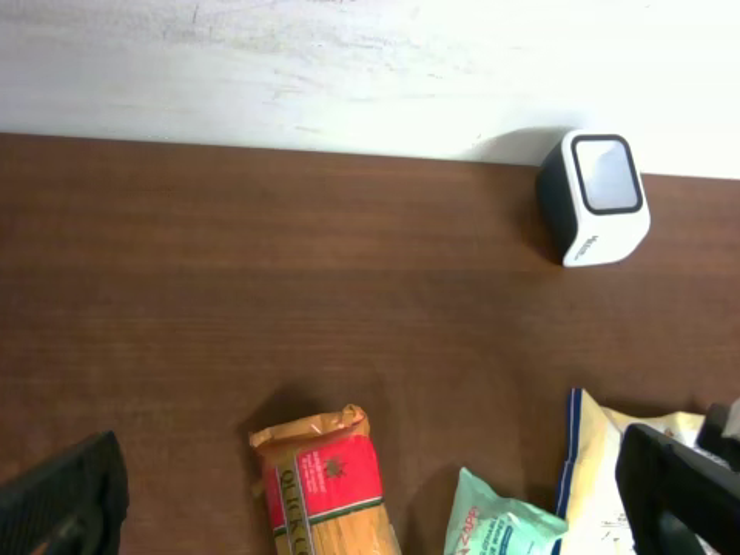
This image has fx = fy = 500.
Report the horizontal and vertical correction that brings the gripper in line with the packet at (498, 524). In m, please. 0.089 m to the right / 0.243 m down
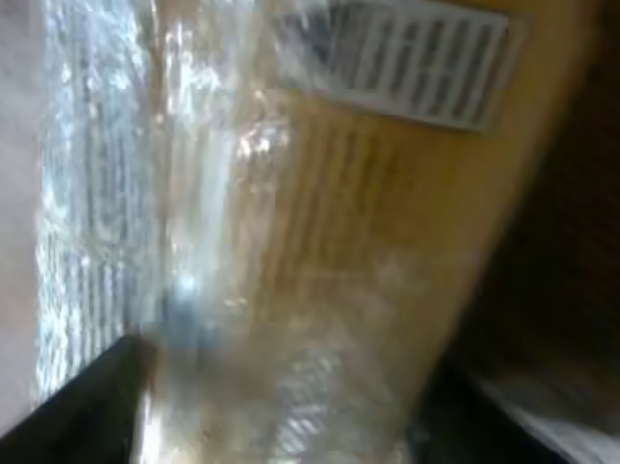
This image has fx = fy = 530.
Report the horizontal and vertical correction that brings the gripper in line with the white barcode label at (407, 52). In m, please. 0.016 m to the right / 0.058 m up
